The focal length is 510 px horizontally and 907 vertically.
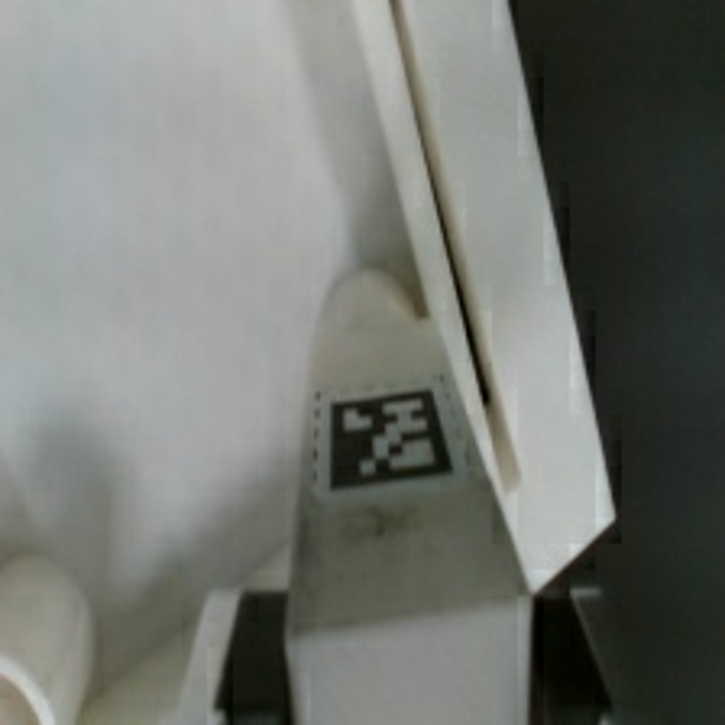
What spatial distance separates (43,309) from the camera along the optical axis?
0.465 ft

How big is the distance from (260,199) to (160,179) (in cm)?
2.6

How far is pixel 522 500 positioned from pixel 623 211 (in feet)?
0.192

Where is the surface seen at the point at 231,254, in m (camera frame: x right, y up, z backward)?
(-0.038, 0.016, -0.142)

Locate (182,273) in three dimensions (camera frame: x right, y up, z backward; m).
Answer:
(-0.051, 0.013, -0.142)

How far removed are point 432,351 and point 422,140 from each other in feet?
0.108

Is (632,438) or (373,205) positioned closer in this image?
(373,205)

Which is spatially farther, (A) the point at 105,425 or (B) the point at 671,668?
(B) the point at 671,668

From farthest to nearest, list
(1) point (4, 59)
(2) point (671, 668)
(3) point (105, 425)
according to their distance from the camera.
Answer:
1. (2) point (671, 668)
2. (3) point (105, 425)
3. (1) point (4, 59)

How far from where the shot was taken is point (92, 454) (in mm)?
151

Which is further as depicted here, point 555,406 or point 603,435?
point 603,435

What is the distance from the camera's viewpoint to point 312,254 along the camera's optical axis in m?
0.143

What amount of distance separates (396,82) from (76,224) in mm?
89

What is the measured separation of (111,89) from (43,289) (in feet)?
0.124

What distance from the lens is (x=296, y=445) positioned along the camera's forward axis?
15.4 centimetres

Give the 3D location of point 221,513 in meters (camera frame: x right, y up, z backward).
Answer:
(-0.045, -0.027, -0.157)

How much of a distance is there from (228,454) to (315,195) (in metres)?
0.051

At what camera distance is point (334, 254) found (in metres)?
0.143

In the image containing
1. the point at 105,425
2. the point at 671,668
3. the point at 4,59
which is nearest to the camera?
the point at 4,59

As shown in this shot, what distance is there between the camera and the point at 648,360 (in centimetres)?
16.0

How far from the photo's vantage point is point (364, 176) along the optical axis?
140 mm

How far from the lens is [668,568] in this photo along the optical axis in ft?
0.574

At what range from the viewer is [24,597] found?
14.8cm
